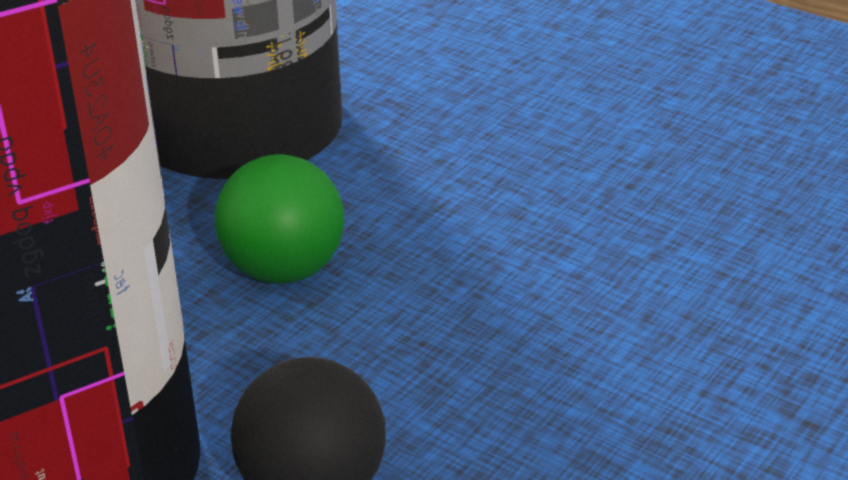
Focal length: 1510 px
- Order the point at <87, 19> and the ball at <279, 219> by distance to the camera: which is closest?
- the point at <87, 19>
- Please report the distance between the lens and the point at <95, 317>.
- 9.6 inches
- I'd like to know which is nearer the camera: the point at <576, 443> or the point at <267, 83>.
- the point at <576, 443>
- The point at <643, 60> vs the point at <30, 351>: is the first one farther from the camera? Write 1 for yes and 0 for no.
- 1
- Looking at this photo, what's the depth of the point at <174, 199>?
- 20.1 inches
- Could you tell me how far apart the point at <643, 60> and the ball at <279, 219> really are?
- 7.7 inches
